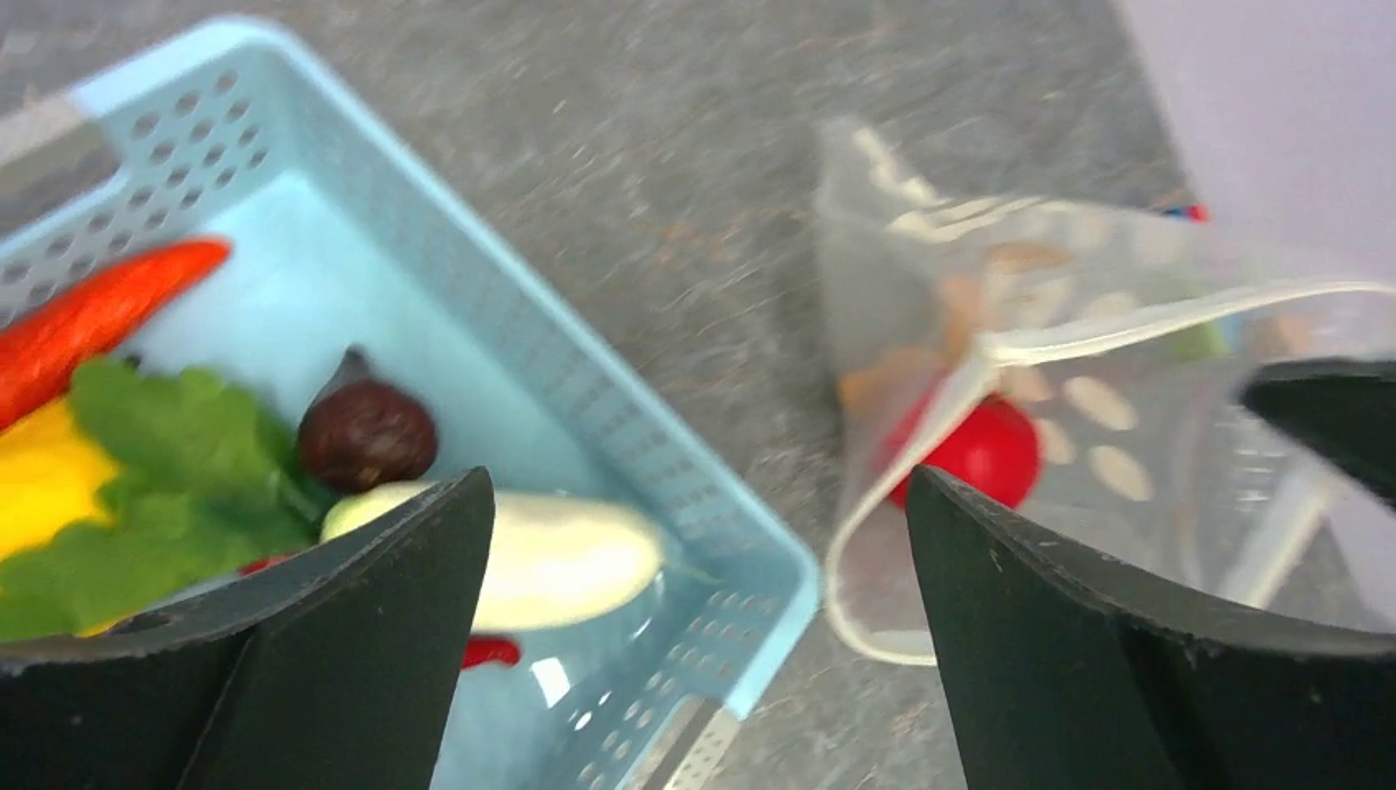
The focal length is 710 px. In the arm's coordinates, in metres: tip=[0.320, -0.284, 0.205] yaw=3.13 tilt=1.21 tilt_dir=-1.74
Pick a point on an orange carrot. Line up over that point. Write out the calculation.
Orange carrot: pixel (99, 311)
Where the gripper would land: (565, 544)
Gap right in the image ≈ -0.167 m
Gap up in the image ≈ 0.079 m
Image right, in the arm's axes = (cos(yaw), sin(yaw)) = (cos(3.13), sin(3.13)) = (-1.000, 0.012)
Image up, in the arm's axes = (-sin(yaw), cos(yaw)) = (-0.012, -1.000)
Move = gap right * image right + gap up * image up = -0.167 * (-1.000, 0.012) + 0.079 * (-0.012, -1.000) = (0.166, -0.081) m
New position = tip + move = (0.320, -0.284) + (0.166, -0.081) = (0.486, -0.365) m
Distance to move = sqrt(0.166^2 + (-0.081)^2) = 0.185 m
Lined up before moving (within 0.02 m)? 0.185 >= 0.02, so no
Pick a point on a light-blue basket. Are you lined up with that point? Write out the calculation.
Light-blue basket: pixel (254, 157)
Where the gripper would land: (565, 544)
Gap right in the image ≈ -0.130 m
Gap up in the image ≈ 0.152 m
Image right, in the arm's axes = (cos(yaw), sin(yaw)) = (cos(3.13), sin(3.13)) = (-1.000, 0.012)
Image up, in the arm's axes = (-sin(yaw), cos(yaw)) = (-0.012, -1.000)
Move = gap right * image right + gap up * image up = -0.130 * (-1.000, 0.012) + 0.152 * (-0.012, -1.000) = (0.128, -0.154) m
New position = tip + move = (0.320, -0.284) + (0.128, -0.154) = (0.448, -0.438) m
Distance to move = sqrt(0.128^2 + (-0.154)^2) = 0.200 m
Lined up (within 0.02 m)? 0.200 >= 0.02, so no
